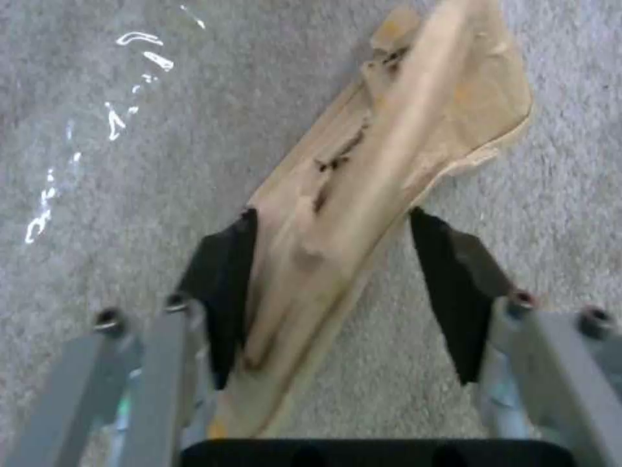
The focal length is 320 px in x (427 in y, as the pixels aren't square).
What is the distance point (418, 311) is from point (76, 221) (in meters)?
0.179

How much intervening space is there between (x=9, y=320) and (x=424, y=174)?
0.208 meters

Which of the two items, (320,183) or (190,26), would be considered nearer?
(320,183)

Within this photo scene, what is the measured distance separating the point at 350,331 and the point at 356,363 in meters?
0.012

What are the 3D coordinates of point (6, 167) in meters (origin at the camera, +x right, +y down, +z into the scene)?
(-0.160, -0.026, 0.164)

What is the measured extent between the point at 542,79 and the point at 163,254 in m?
0.217

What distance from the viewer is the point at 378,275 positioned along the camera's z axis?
16.1 centimetres

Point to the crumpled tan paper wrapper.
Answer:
(362, 195)

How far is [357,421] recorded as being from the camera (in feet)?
0.502

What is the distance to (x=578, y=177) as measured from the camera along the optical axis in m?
0.168

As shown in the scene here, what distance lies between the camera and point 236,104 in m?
0.170

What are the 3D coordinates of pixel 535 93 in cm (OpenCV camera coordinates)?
(12.4, -5.9, 17.3)

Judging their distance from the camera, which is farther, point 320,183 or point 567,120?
point 567,120

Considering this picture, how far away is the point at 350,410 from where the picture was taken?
6.04 inches

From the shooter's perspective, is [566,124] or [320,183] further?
[566,124]

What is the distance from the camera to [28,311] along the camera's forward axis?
6.17 inches

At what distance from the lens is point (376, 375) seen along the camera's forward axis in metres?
0.155

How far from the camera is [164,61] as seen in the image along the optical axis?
172mm
